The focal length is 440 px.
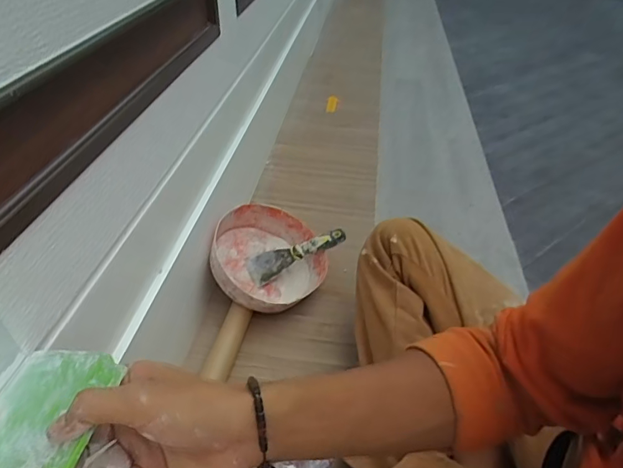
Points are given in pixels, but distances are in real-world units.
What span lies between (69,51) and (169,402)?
0.307m

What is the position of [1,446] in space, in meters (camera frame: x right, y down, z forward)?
(-0.204, 0.139, 0.287)

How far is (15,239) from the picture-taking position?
33.9 cm

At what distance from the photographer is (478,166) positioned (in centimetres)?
123.9

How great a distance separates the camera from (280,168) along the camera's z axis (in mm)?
1200

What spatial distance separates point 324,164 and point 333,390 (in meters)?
0.953

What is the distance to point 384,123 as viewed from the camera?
1.328 metres

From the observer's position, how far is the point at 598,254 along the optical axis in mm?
299

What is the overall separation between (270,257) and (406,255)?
0.281 meters

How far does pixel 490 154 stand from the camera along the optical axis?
49.53 inches

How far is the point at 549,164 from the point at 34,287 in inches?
50.88

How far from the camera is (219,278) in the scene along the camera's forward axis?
2.395ft

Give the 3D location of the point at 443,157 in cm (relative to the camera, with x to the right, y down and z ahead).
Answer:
(37.9, -22.0, 125.4)

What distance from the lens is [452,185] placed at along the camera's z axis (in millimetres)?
1173

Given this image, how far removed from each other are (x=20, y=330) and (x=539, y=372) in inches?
16.31

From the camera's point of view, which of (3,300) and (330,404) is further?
(3,300)

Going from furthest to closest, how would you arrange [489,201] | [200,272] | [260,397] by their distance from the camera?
[489,201]
[200,272]
[260,397]

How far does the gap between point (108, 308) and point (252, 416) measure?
55.2cm

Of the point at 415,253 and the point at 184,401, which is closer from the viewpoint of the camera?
the point at 184,401

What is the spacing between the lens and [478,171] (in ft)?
4.027

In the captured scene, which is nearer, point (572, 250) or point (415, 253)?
point (415, 253)

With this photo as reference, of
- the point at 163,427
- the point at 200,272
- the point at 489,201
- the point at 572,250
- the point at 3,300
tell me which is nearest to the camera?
the point at 163,427

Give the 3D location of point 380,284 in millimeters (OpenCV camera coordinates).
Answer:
(100, 74, 636)
